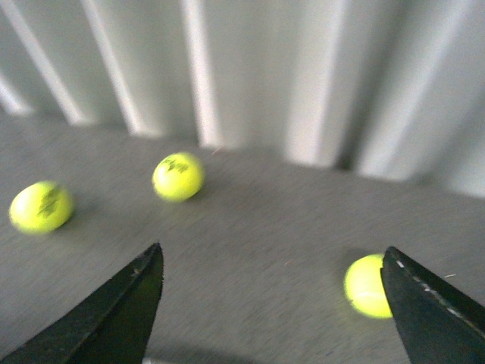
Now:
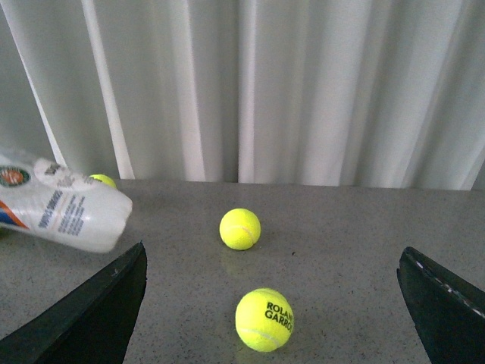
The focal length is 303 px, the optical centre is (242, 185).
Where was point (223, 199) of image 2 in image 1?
[321, 207]
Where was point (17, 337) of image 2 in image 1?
on the gripper
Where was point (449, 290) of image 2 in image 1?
on the gripper
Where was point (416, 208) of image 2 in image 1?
out of view
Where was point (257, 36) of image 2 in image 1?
out of view
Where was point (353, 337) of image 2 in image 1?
out of view
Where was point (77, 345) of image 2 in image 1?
on the gripper
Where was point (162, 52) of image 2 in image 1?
out of view
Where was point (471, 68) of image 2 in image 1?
out of view
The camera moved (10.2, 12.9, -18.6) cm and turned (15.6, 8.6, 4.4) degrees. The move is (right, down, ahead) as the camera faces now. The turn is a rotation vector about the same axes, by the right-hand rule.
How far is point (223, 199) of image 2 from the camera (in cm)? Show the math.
Match in image 1: (321, 207)
Lens distortion: small
Without the rotation = (321, 207) rotated by (-15.6, -8.6, -4.4) degrees = (281, 287)
Parallax in y = 287 - 199 = 88 px
Pixels from centre = 287 - 185 = 102 px
Depth = (focal length * move down - pixels from centre * move ahead) / parallax = (303 * 12.9 - 102 * (-18.6)) / 88 = (3908.7 - (-1897.2)) / 88 = 5805.9 / 88 = 66.0 cm
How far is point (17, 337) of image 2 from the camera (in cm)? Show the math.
Match in image 1: it moves with the camera, so can't triangulate
Depth: about 6.1 cm
